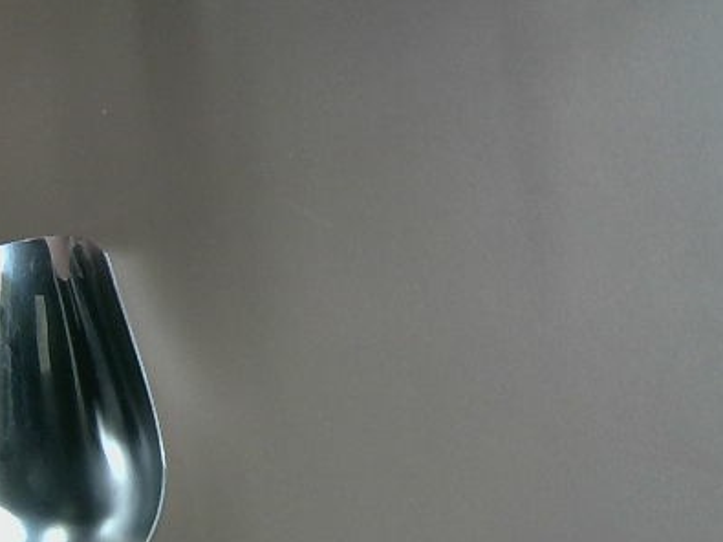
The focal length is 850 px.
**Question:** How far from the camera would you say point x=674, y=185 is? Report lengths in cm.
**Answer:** 35.6 centimeters

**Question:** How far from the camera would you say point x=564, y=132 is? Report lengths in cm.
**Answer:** 35.7 centimeters

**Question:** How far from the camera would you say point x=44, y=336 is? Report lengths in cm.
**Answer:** 33.4 centimeters

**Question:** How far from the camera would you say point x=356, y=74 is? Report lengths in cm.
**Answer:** 35.7 centimeters

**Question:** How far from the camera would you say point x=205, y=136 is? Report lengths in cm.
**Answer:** 35.5 centimeters

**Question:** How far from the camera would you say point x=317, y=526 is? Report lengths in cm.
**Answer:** 34.7 centimeters

